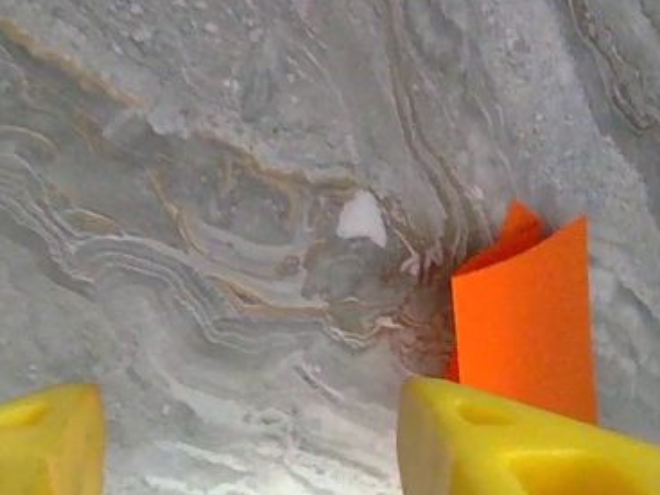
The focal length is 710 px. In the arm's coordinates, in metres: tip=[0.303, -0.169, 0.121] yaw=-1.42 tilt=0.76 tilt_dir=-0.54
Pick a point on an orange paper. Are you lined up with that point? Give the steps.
Orange paper: at (522, 314)
Where the gripper would land if lowered vertically: (37, 328)
Gap right in the image ≈ 0.183 m
Gap up in the image ≈ -0.007 m
Image right, in the arm's axes = (cos(yaw), sin(yaw)) = (cos(-1.42), sin(-1.42)) = (0.150, -0.989)
Image up, in the arm's axes = (-sin(yaw), cos(yaw)) = (0.989, 0.150)
Move = gap right × image right + gap up × image up = 0.183 × (0.150, -0.989) + (-0.007) × (0.989, 0.150) = (0.021, -0.182) m
Target = tip + move = (0.303, -0.169) + (0.021, -0.182) = (0.324, -0.351) m
Distance to move = √(0.021² + (-0.182)²) = 0.183 m
Lined up (within 0.02 m)? 0.183 ≥ 0.02, so no
